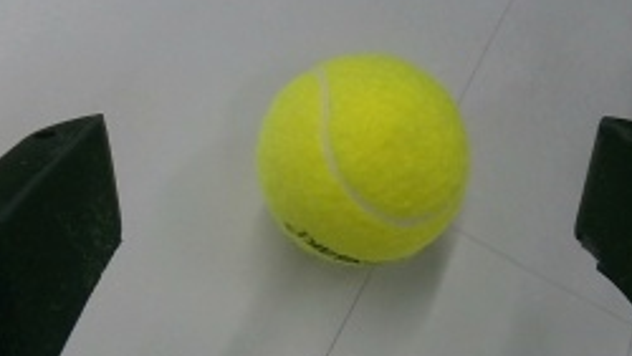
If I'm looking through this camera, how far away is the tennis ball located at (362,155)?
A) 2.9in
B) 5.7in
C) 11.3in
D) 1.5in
B)
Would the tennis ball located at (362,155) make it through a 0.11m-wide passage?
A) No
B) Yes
B)
